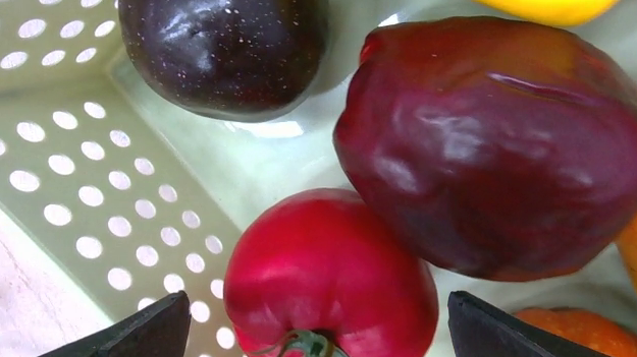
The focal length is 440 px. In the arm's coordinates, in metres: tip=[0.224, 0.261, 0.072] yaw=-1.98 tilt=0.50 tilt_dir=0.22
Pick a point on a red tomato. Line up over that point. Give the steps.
Red tomato: at (329, 293)
Where the gripper would land: (318, 311)
Gap right in the picture ≈ 0.006 m
Gap up in the picture ≈ 0.011 m
Picture right, in the arm's axes = (cos(yaw), sin(yaw)) = (cos(-1.98), sin(-1.98)) = (-0.398, -0.917)
Picture up, in the arm's axes = (-sin(yaw), cos(yaw)) = (0.917, -0.398)
Move = gap right * picture right + gap up * picture up = 0.006 * (-0.398, -0.917) + 0.011 * (0.917, -0.398) = (0.008, -0.010) m
Target = tip + move = (0.224, 0.261) + (0.008, -0.010) = (0.232, 0.251) m
Length of the move = sqrt(0.008^2 + (-0.010)^2) = 0.013 m
Lined up before the move (within 0.02 m)? 0.013 < 0.02, so yes
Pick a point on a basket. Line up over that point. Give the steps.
Basket: at (127, 184)
Where the gripper would land: (318, 311)
Gap right in the picture ≈ -0.087 m
Gap up in the picture ≈ 0.030 m
Picture right, in the arm's axes = (cos(yaw), sin(yaw)) = (cos(-1.98), sin(-1.98)) = (-0.398, -0.917)
Picture up, in the arm's axes = (-sin(yaw), cos(yaw)) = (0.917, -0.398)
Move = gap right * picture right + gap up * picture up = -0.087 * (-0.398, -0.917) + 0.030 * (0.917, -0.398) = (0.062, 0.068) m
Target = tip + move = (0.224, 0.261) + (0.062, 0.068) = (0.286, 0.329) m
Length of the move = sqrt(0.062^2 + 0.068^2) = 0.092 m
Lined up before the move (within 0.02 m)? 0.092 >= 0.02, so no
